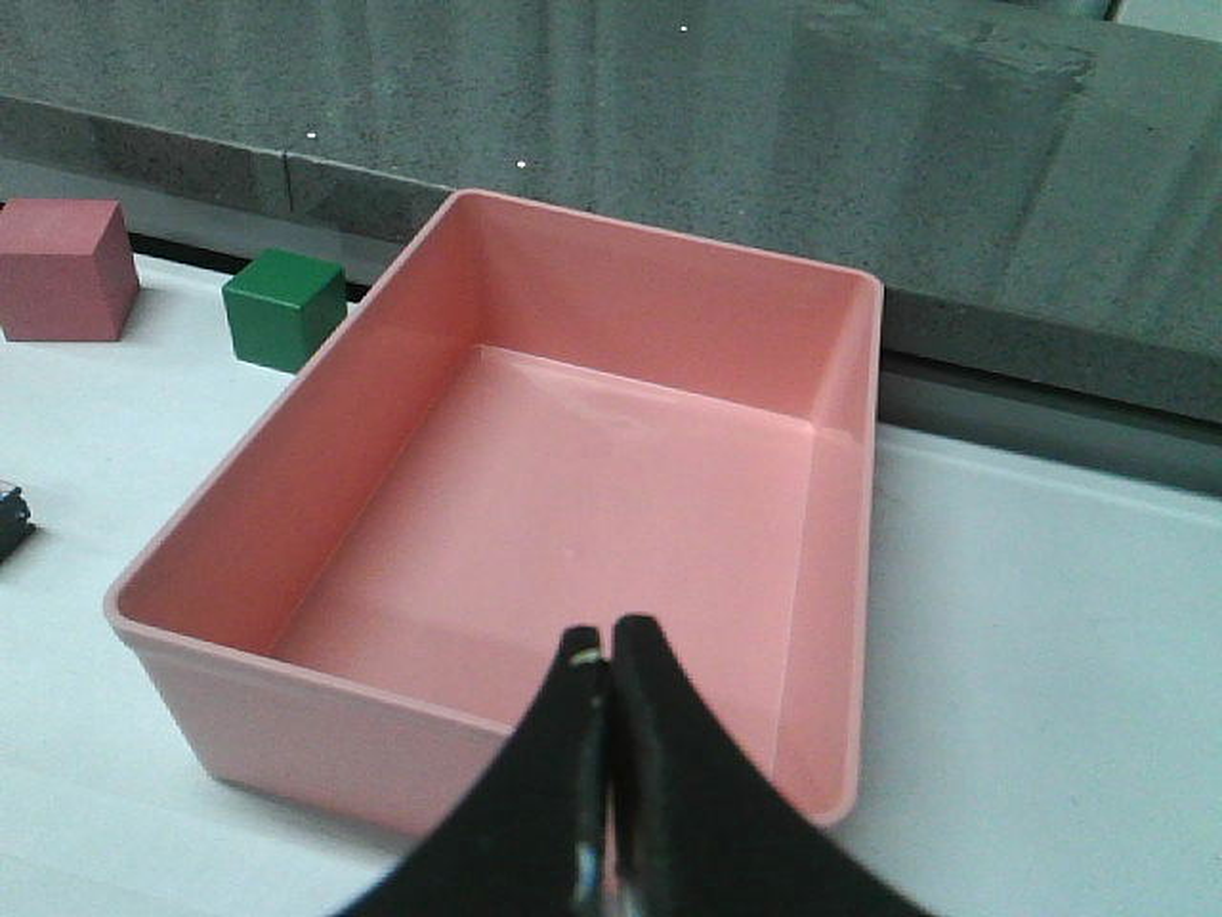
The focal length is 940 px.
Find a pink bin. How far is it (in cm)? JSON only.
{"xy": [575, 419], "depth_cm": 54.1}
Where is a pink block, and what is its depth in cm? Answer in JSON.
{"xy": [69, 285], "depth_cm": 52.9}
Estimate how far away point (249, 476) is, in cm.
36.2
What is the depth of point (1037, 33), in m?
0.907
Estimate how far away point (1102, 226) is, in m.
0.603
